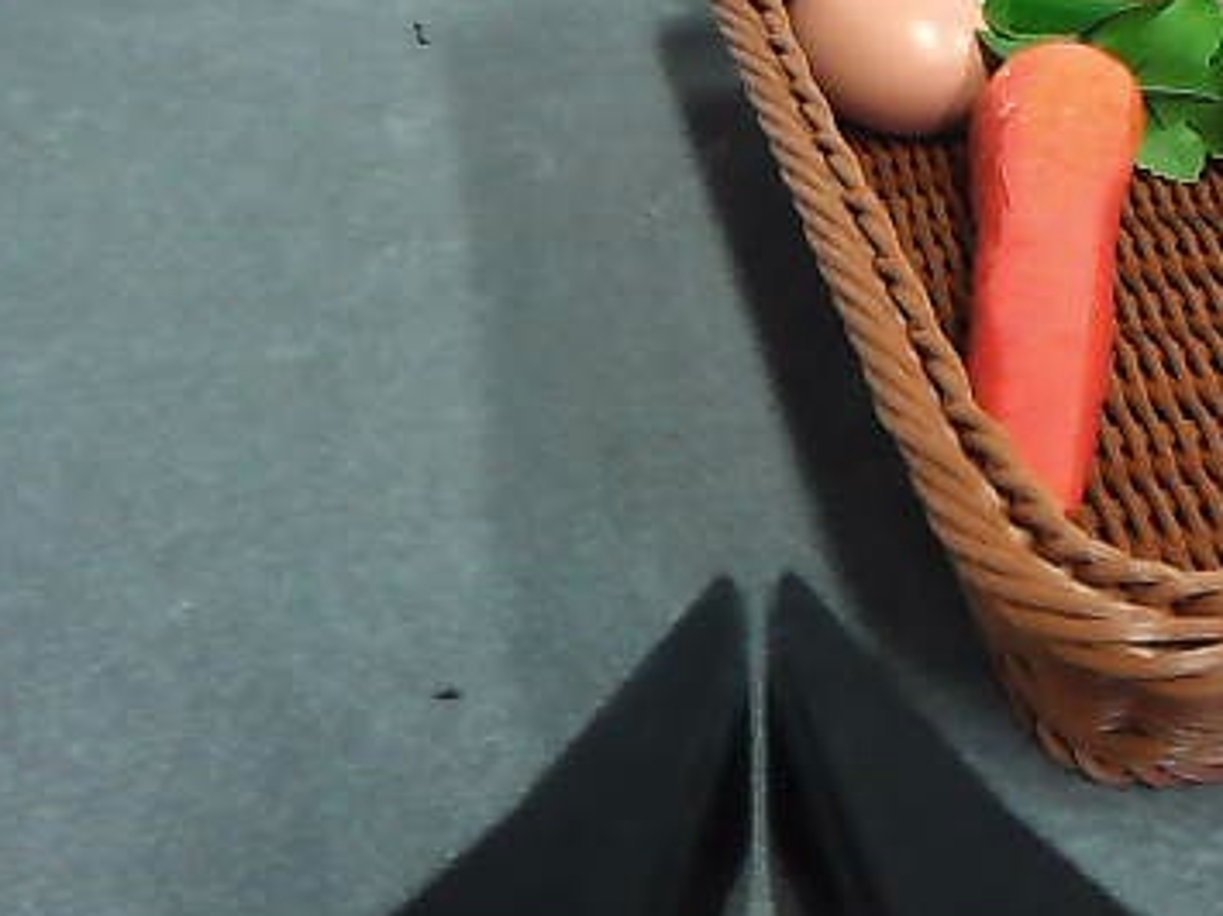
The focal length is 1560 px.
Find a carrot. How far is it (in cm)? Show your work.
Position in the image: (1045, 280)
Opposite edges: (972, 265), (1116, 285)
Apparent span = √((1116 − 972)² + (285 − 265)²) = 145 px
Real span ≈ 2.9 cm
Depth = focal length × real span / apparent span = 1560 × 2.9 / 145 = 31.2 cm
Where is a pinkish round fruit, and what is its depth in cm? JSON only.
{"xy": [890, 43], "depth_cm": 39.2}
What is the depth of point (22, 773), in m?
0.246
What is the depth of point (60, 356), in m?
0.331
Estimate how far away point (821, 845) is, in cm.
9.0
